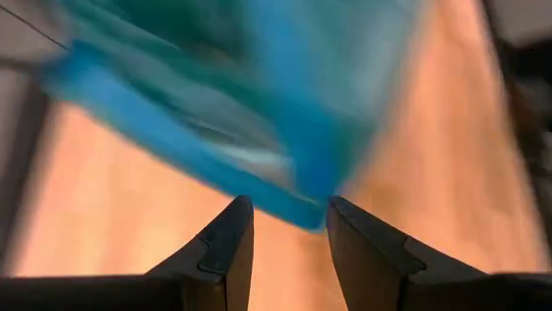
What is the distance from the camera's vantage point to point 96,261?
0.41 meters

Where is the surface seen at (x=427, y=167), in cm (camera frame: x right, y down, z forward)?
(19.0, 1.5, 40.6)

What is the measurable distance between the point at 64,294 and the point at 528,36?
0.73 m

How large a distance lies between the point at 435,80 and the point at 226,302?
463 millimetres

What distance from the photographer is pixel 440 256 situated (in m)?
0.07

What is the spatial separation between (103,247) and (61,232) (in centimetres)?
7.1

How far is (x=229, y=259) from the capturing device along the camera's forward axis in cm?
6.5

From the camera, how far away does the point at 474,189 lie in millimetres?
387

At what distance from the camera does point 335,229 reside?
93 millimetres

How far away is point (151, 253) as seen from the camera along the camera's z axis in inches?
16.44

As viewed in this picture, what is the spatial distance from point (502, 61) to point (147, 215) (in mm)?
528

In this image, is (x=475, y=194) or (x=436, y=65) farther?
(x=436, y=65)

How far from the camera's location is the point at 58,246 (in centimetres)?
42.4

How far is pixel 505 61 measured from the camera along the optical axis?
1.428 feet

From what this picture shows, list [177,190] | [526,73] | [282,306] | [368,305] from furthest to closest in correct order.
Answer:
1. [526,73]
2. [177,190]
3. [282,306]
4. [368,305]

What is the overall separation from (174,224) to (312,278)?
0.20 metres

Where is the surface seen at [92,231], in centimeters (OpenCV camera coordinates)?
(-25.3, 10.5, 42.8)

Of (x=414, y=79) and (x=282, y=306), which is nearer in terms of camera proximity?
(x=282, y=306)

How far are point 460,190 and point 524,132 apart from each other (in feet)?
0.32

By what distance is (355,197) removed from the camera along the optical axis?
0.41 m

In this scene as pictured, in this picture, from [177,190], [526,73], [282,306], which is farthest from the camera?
[526,73]

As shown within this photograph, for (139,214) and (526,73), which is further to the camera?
(526,73)

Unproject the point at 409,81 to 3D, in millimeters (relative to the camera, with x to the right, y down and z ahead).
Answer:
(187, -104, 452)
